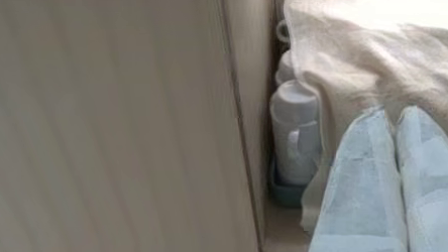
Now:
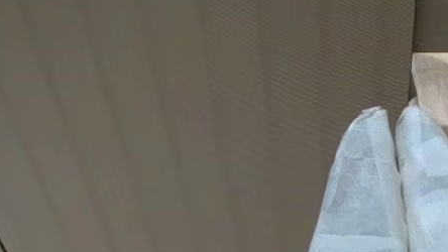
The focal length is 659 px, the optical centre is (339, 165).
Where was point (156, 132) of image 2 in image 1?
[16, 64]
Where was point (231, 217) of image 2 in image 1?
[96, 144]
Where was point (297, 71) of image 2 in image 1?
[124, 5]
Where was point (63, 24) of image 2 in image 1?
out of view
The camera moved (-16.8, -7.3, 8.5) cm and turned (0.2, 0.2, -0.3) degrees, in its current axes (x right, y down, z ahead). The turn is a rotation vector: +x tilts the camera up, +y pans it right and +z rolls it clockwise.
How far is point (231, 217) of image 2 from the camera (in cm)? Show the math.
Same point in image 1: (96, 144)
Lens distortion: small
Without the rotation = (96, 144) rotated by (-0.2, -0.2, 0.3) degrees = (94, 145)
Shift in x = 94 − 231 = -137 px
Pixels from centre = 94 − 339 = -245 px
Depth = (focal length × move right − pixels from centre × move ahead) / shift = (659 × (-16.8) − (-245) × 8.5) / (-137) = (-11071.2 − (-2082.5)) / (-137) = -8988.7 / (-137) = 65.6 cm
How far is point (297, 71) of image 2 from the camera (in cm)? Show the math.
Same point in image 1: (124, 5)
Lens distortion: small
Without the rotation = (124, 5) rotated by (-0.2, -0.2, 0.3) degrees = (122, 6)
Shift in x = 122 − 297 = -175 px
Pixels from centre = 122 − 339 = -217 px
Depth = (focal length × move right − pixels from centre × move ahead) / shift = (659 × (-16.8) − (-217) × 8.5) / (-175) = (-11071.2 − (-1844.5)) / (-175) = -9226.7 / (-175) = 52.7 cm
